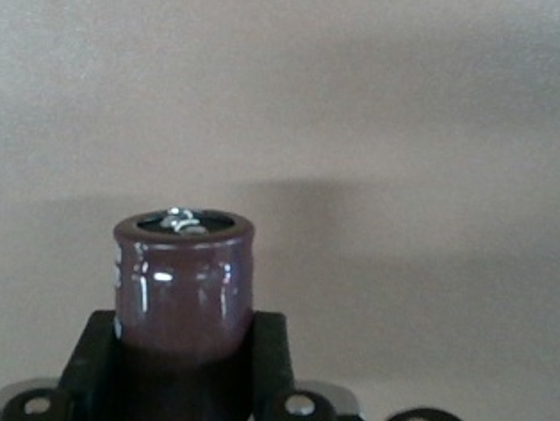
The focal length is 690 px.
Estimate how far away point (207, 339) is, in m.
0.131
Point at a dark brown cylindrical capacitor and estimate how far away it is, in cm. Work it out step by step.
Position in the image: (184, 266)
Edges: (123, 371), (248, 371)
Apparent size = 248 - 123 = 125 px
Physical size ≈ 2.5 cm
Depth = focal length · physical size / apparent size = 690 · 2.5 / 125 = 13.8 cm
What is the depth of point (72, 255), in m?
0.221
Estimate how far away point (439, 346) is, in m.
0.214
